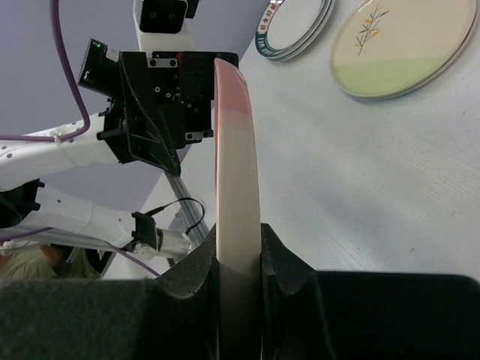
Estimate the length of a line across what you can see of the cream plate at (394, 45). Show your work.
Real span ~ 21.4 cm
Edges: (333, 48), (462, 48)
Span in the image = 462 - 333 = 129 px
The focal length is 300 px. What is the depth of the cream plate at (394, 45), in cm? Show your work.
Depth = focal length * real span / span in the image = 300 * 21.4 / 129 = 49.8 cm
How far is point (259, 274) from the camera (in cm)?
9.5
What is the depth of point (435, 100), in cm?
39.8
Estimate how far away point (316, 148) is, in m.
0.53
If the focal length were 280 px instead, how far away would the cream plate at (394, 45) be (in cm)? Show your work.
Depth = focal length * real span / span in the image = 280 * 21.4 / 129 = 46.4 cm
